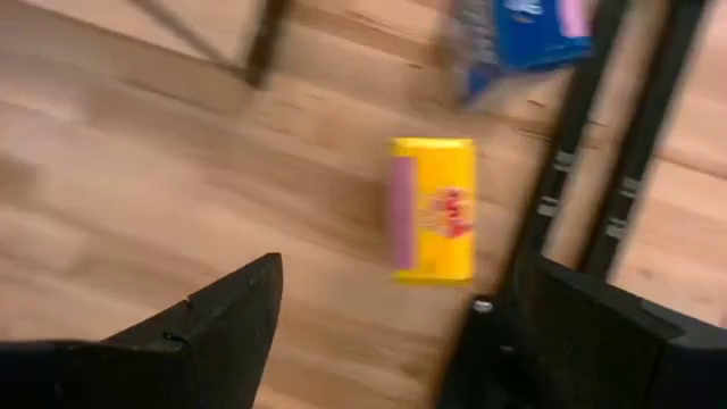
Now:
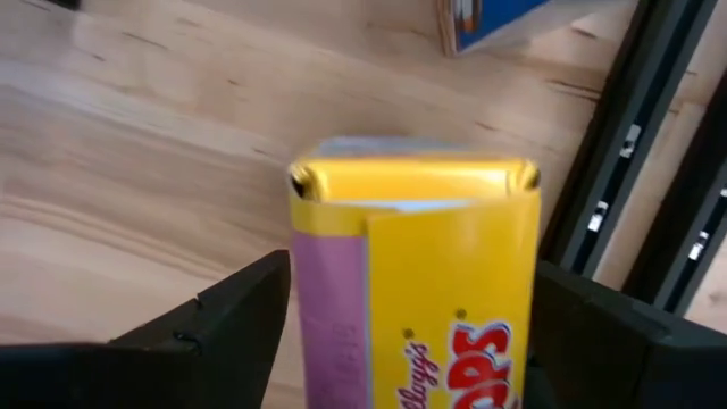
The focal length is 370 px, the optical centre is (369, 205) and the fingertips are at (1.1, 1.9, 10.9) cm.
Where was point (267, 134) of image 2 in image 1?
[352, 156]
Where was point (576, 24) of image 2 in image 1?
[531, 98]
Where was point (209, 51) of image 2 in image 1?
[325, 111]
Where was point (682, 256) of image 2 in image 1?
[604, 233]
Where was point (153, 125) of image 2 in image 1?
[291, 150]
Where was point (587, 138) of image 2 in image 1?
[542, 162]
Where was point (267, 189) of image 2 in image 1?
[350, 188]
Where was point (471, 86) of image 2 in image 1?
[471, 132]
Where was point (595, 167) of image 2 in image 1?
[546, 177]
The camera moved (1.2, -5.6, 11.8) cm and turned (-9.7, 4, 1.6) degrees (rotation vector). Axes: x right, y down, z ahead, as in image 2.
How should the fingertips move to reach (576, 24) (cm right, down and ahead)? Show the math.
In image 1: (531, 98)
Lens distortion: small
With the camera's turn undone = (531, 98) rotated by (9.7, -4, -1.6) degrees = (507, 26)
Parallax in x = 507 − 576 = -69 px
Pixels from centre = 507 − 369 = 138 px
Depth = (focal length × move right − pixels from centre × move ahead) ÷ parallax = (370 × 1.2 − 138 × 11.8) ÷ (-69) = (444 − 1628.4) ÷ (-69) = -1184.4 ÷ (-69) = 17.2 cm
Right of the camera = (x − centre x) × depth ÷ focal length = (576 − 369) × 17.2 ÷ 370 = 9.6 cm
Down from the camera = (y − centre y) × depth ÷ focal length = (24 − 205) × 17.2 ÷ 370 = -8.4 cm
Offset = (right, down, depth) − fingertips = (9.6, -8.4, 17.2) − (1.1, 1.9, 10.9) = (8.5, -10.3, 6.3) cm
If I closed now, would that point be between the fingertips? no
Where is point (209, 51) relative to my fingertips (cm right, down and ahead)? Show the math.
In image 1: (325, 111)
Lens distortion: small
With the camera's turn undone = (325, 111) rotated by (9.7, -4, -1.6) degrees = (291, 41)
Parallax in x = 291 − 209 = 82 px
Pixels from centre = 291 − 369 = -78 px
Depth = (focal length × move right − pixels from centre × move ahead) ÷ parallax = (370 × 1.2 − (-78) × 11.8) ÷ 82 = (444 − (-920.4)) ÷ 82 = 1364.4 ÷ 82 = 16.6 cm
Right of the camera = (x − centre x) × depth ÷ focal length = (209 − 369) × 16.6 ÷ 370 = -7.2 cm
Down from the camera = (y − centre y) × depth ÷ focal length = (51 − 205) × 16.6 ÷ 370 = -6.9 cm
Offset = (right, down, depth) − fingertips = (-7.2, -6.9, 16.6) − (1.1, 1.9, 10.9) = (-8.3, -8.8, 5.7) cm
If I closed now, would that point be between the fingertips? no
